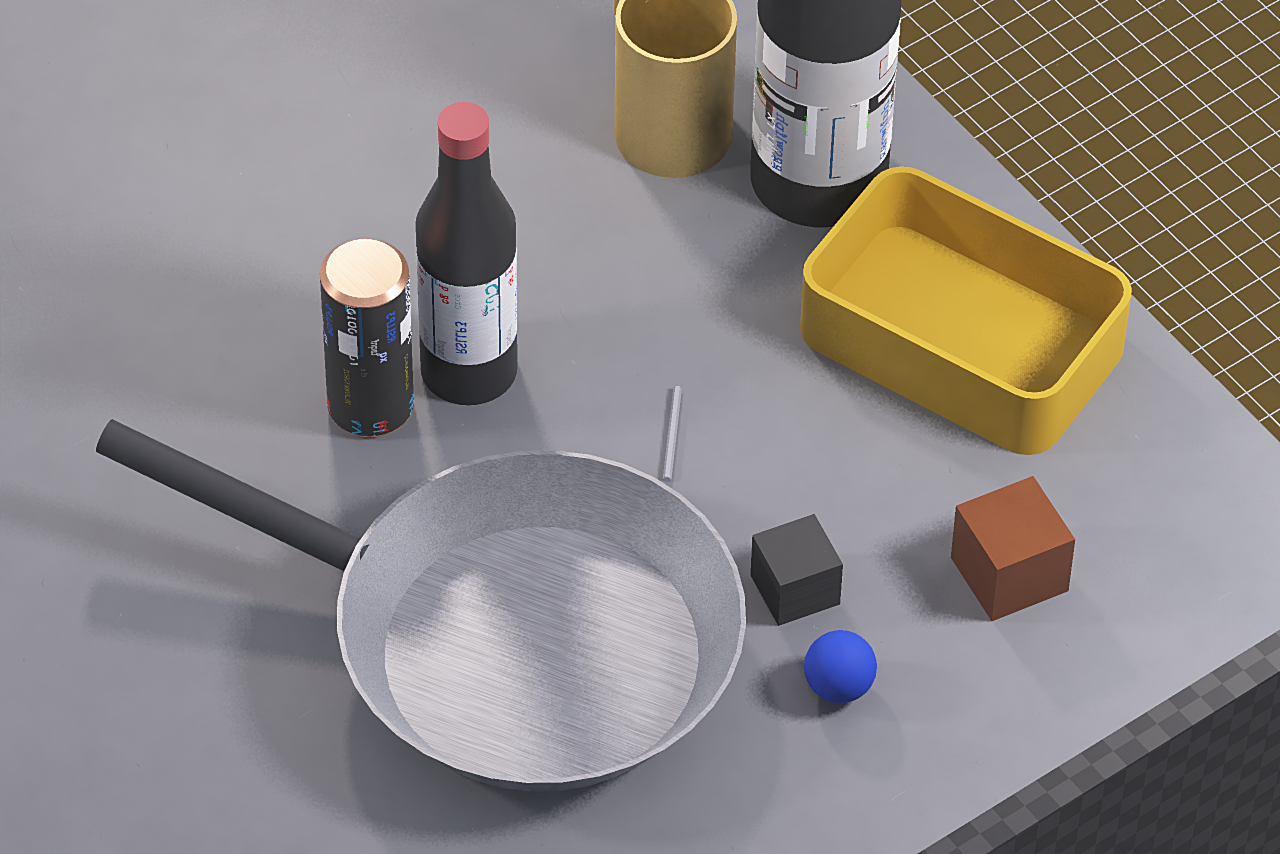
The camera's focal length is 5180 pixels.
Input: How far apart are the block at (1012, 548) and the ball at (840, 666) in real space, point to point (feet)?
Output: 0.4
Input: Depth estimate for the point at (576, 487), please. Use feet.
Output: 10.2
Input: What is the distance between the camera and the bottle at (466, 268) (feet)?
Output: 10.1
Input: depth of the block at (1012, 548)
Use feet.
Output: 10.0
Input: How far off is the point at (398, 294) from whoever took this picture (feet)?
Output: 10.1
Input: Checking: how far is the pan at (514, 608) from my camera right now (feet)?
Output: 10.1
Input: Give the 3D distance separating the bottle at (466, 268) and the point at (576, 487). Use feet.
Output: 0.5
